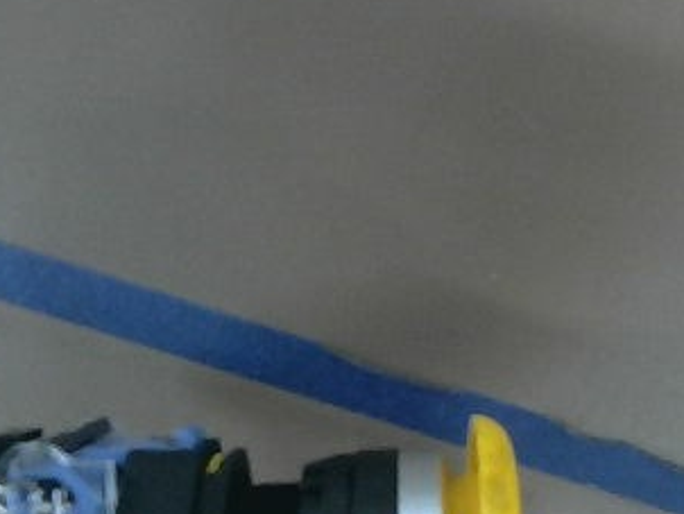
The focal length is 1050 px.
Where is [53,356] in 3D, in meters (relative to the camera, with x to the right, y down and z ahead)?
(-0.049, 0.017, 0.183)

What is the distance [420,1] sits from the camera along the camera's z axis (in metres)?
0.165

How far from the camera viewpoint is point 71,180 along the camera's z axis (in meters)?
0.177

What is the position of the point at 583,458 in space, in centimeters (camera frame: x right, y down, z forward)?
(4.1, 3.5, 17.6)

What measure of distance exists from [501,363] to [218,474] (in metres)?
0.062

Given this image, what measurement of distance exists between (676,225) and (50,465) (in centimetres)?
10.2

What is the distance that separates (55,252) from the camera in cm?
17.9

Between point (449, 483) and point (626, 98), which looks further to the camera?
point (626, 98)

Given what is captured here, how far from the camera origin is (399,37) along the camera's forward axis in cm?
16.6

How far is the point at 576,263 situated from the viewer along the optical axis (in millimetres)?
170

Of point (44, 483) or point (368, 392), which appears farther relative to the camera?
point (368, 392)

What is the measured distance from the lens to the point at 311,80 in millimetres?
169

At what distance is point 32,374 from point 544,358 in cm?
8.8

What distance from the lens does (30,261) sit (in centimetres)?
18.0

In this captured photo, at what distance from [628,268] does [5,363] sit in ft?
0.351

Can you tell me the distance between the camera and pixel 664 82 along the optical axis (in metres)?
0.163

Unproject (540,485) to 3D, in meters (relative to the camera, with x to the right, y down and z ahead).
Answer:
(0.034, 0.040, 0.178)

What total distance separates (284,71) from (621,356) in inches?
2.84

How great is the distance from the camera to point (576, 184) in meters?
0.168

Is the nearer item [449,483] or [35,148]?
[449,483]
